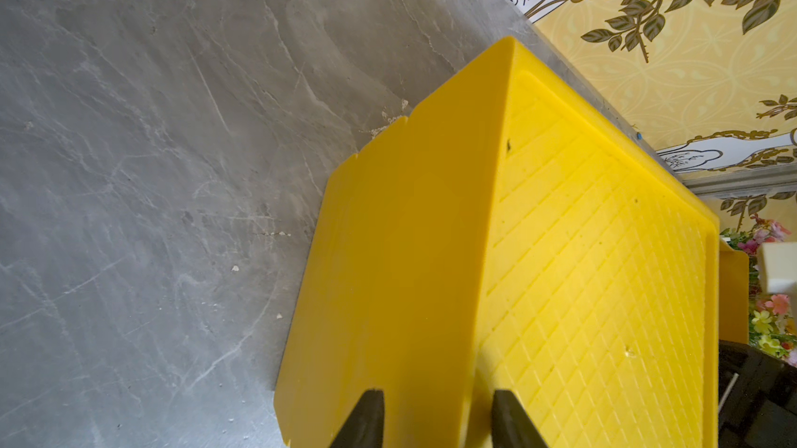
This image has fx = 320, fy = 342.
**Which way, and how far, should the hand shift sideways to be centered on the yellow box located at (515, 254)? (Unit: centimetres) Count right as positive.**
2.8

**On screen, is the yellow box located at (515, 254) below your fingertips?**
no

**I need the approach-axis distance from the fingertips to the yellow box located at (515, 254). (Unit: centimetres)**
2.8

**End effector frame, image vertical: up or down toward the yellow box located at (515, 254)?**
up

